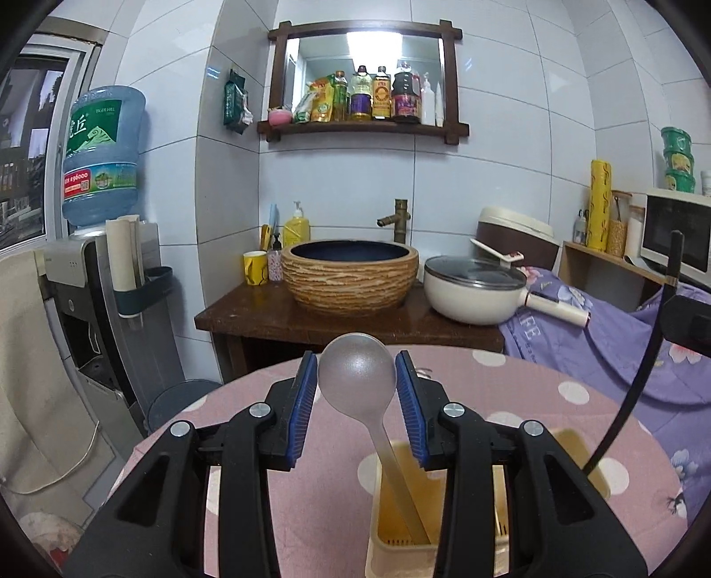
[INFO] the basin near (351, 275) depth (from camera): 59.7 centimeters.
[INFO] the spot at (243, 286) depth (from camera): 87.5 centimeters.
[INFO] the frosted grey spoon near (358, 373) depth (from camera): 12.0 centimeters.
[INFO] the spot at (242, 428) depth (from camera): 6.6 centimeters.
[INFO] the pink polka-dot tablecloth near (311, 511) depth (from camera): 20.8 centimeters.
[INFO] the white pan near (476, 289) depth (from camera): 56.8 centimeters.
